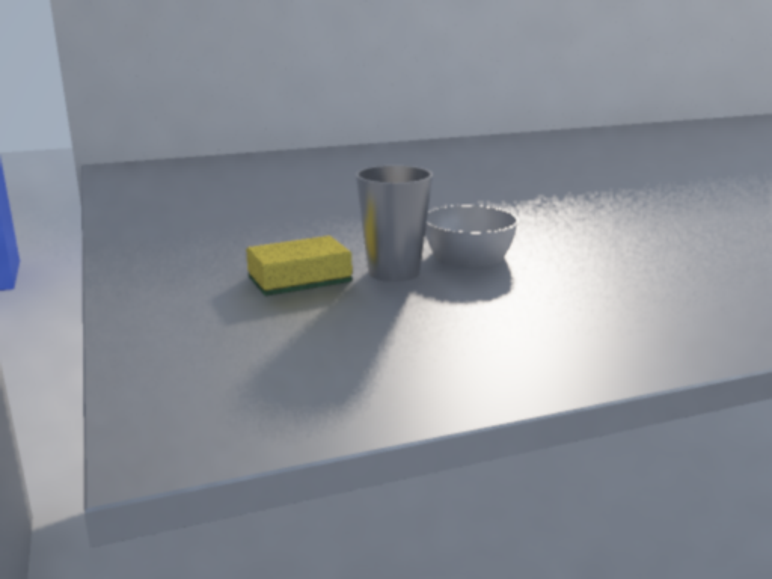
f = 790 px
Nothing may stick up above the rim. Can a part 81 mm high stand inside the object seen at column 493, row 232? no
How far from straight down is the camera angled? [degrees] 68°
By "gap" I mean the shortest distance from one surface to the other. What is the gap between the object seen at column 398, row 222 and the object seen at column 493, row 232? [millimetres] 16 mm
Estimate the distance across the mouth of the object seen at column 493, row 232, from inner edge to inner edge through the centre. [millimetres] 105 mm
